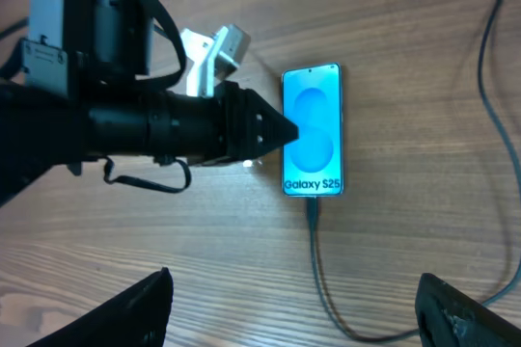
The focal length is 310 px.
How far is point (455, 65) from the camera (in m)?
0.306
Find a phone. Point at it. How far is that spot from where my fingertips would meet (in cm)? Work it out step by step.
Where the fingertips would meet: at (293, 287), depth ≈ 9.5 cm
Phone: at (313, 170), depth ≈ 34.6 cm
Forward = object depth - fingertip depth = 34.6 - 9.5 = 25.1 cm
Right of the fingertips ≈ 2.1 cm
Down from the fingertips ≈ -3.8 cm
Distance = √(forward² + right² + down²) = √(25.1² + 2.1² + (-3.8)²) = 25.5 cm
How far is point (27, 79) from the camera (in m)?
0.194
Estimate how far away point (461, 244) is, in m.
0.292
